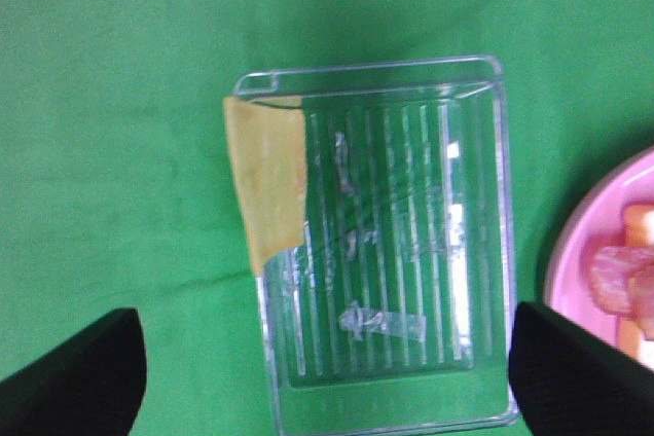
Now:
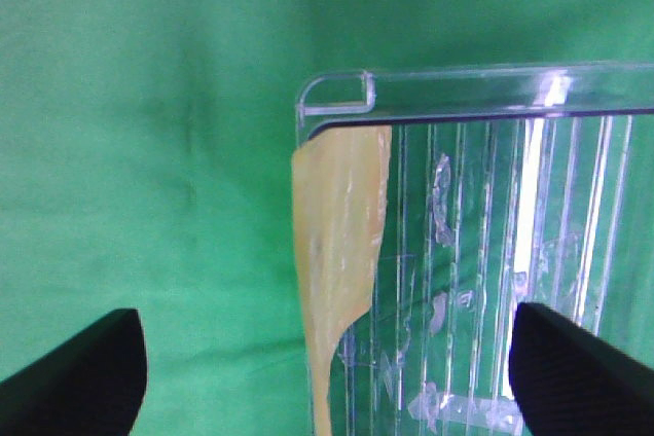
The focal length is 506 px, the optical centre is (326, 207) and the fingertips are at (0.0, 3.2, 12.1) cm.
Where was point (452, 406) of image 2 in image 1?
[372, 320]
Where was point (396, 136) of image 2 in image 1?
[307, 122]
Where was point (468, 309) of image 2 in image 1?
[372, 243]
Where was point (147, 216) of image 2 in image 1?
[147, 182]
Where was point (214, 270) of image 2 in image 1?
[194, 220]
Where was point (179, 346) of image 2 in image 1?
[170, 277]
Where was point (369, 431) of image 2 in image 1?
[313, 343]
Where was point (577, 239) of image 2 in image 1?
[439, 189]
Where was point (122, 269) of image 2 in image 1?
[131, 221]
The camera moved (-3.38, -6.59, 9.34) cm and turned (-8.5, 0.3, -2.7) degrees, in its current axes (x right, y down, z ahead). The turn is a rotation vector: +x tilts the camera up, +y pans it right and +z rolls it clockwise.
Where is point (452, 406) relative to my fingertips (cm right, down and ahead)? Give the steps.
Same point in image 1: (372, 320)
Lens distortion: small
Without the rotation = (372, 320) rotated by (8.5, -0.3, 2.7) degrees = (365, 245)
Shift in y = 245 - 406 = -161 px
Pixels from centre = 245 - 207 = 38 px
Depth = (focal length * move down - pixels from centre * move ahead) / shift = (506 * (-6.59) - 38 * 9.34) / (-161) = (-3334.54 - 354.92) / (-161) = -3689.46 / (-161) = 22.9 cm
Right of the camera = (x - centre x) * depth / focal length = (452 - 326) * 22.9 / 506 = 5.7 cm
Down from the camera = (y - centre y) * depth / focal length = (406 - 207) * 22.9 / 506 = 9.0 cm
Offset = (right, down, depth) - fingertips = (5.7, 9.0, 22.9) - (0.0, 3.2, 12.1) = (5.7, 5.8, 10.8) cm
Between the fingers? no
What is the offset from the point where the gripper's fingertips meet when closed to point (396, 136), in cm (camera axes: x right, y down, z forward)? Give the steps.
Same point in image 1: (307, 122)
Lens distortion: small
Without the rotation = (307, 122) rotated by (8.5, -0.3, 2.7) degrees = (310, 41)
Shift in y = 41 - 136 = -95 px
Pixels from centre = 41 - 207 = -166 px
Depth = (focal length * move down - pixels from centre * move ahead) / shift = (506 * (-6.59) - (-166) * 9.34) / (-95) = (-3334.54 - (-1550.44)) / (-95) = -1784.1 / (-95) = 18.8 cm
Right of the camera = (x - centre x) * depth / focal length = (396 - 326) * 18.8 / 506 = 2.6 cm
Down from the camera = (y - centre y) * depth / focal length = (136 - 207) * 18.8 / 506 = -2.6 cm
Offset = (right, down, depth) - fingertips = (2.6, -2.6, 18.8) - (0.0, 3.2, 12.1) = (2.6, -5.8, 6.7) cm
Between the fingers? no
